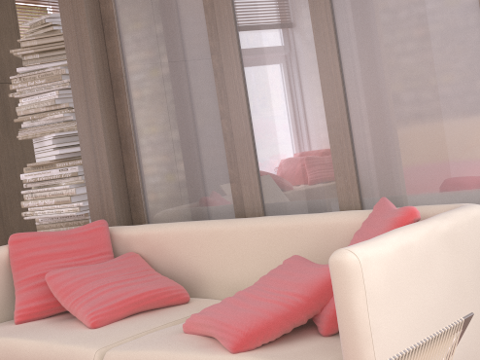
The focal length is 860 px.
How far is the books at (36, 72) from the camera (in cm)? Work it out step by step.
Edge pixels: (10, 77), (68, 69)
Real size ≈ 39.5 cm
Size in the image = √((68 − 10)² + (77 − 69)²) = 59 px
Distance = focal length × real size ÷ size in the image = 860 × 39.5 ÷ 59 = 575.8 cm
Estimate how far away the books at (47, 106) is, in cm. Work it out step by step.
Edge pixels: (16, 110), (73, 101)
Real size ≈ 38.5 cm
Size in the image = √((73 − 16)² + (110 − 101)²) = 58 px
Distance = focal length × real size ÷ size in the image = 860 × 38.5 ÷ 58 = 570.9 cm
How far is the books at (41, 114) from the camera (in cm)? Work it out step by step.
Edge pixels: (17, 116), (74, 113)
Real size ≈ 38.3 cm
Size in the image = √((74 − 17)² + (116 − 113)²) = 57 px
Distance = focal length × real size ÷ size in the image = 860 × 38.3 ÷ 57 = 577.9 cm
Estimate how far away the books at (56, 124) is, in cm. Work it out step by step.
Edge pixels: (21, 125), (76, 124)
Real size ≈ 37.0 cm
Size in the image = √((76 − 21)² + (125 − 124)²) = 55 px
Distance = focal length × real size ÷ size in the image = 860 × 37.0 ÷ 55 = 578.5 cm
